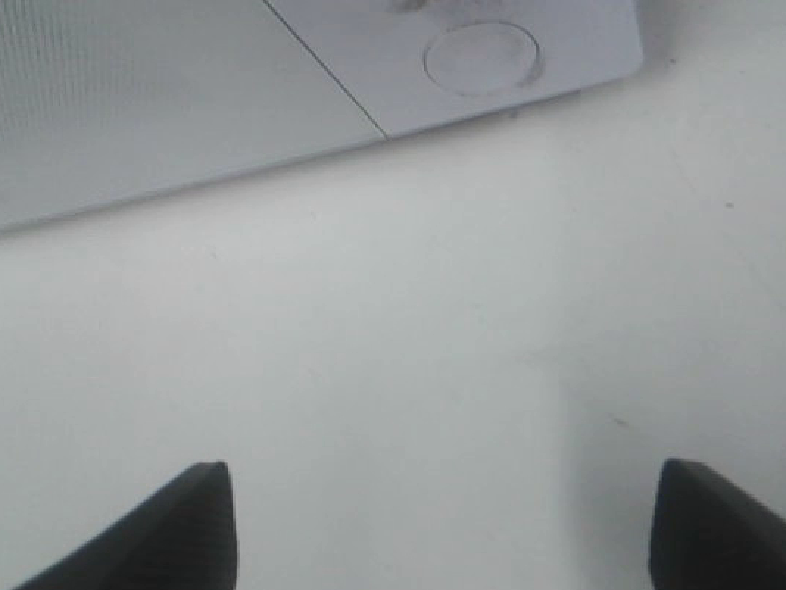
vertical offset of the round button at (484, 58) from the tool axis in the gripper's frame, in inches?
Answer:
up 2.7
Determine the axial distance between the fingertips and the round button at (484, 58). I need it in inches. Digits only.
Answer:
5.6
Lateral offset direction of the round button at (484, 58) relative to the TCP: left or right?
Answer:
right
